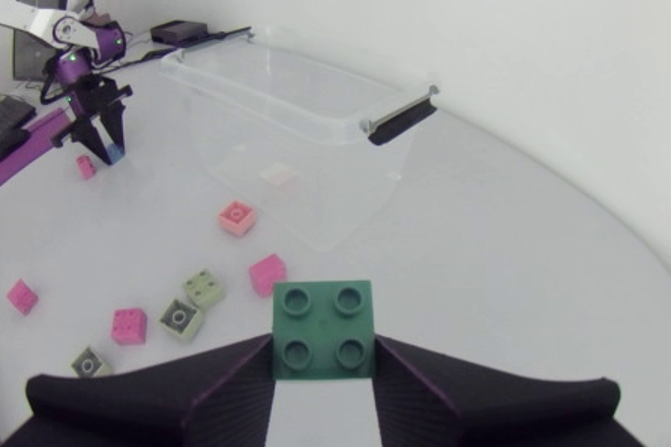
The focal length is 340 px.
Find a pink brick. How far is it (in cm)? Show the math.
Position in the image: (267, 272)
Opposite edges: (252, 285), (284, 266)
Size in the image = √((284 - 252)² + (285 - 266)²) = 37 px
True size ≈ 3.6 cm
Distance from the camera = focal length × true size / size in the image = 340 × 3.6 / 37 = 33.1 cm
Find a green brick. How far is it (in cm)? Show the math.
Position in the image: (323, 330)
Opposite edges: (273, 329), (373, 329)
Size in the image = 373 - 273 = 100 px
True size ≈ 3.0 cm
Distance from the camera = focal length × true size / size in the image = 340 × 3.0 / 100 = 10.2 cm
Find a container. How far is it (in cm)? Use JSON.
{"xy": [287, 111], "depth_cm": 23.3}
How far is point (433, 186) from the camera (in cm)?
46.1
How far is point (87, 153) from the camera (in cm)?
49.4
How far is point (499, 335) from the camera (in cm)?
32.0
